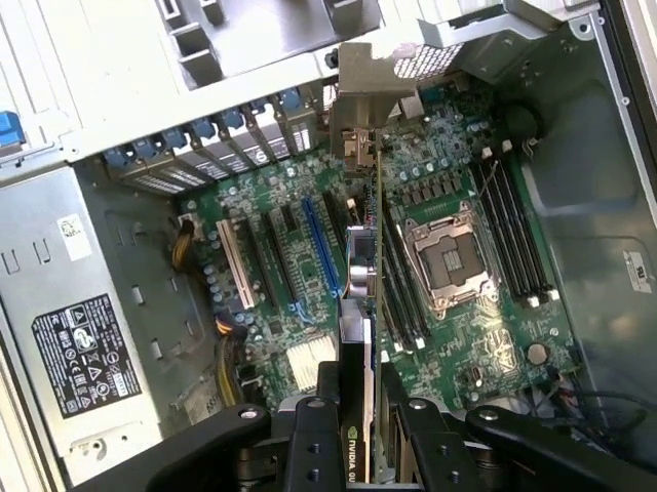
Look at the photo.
Between pixel column 206, row 402 and pixel column 320, row 412, the one closer to the camera is pixel column 320, row 412.
Between pixel column 436, row 433 and pixel column 505, row 157, the one that comes first in depth is pixel column 436, row 433.
The range from the camera to pixel column 51, row 85 is 39.7 centimetres.
Of pixel column 355, row 410 and pixel column 236, row 154, the camera is farther from pixel column 236, row 154.
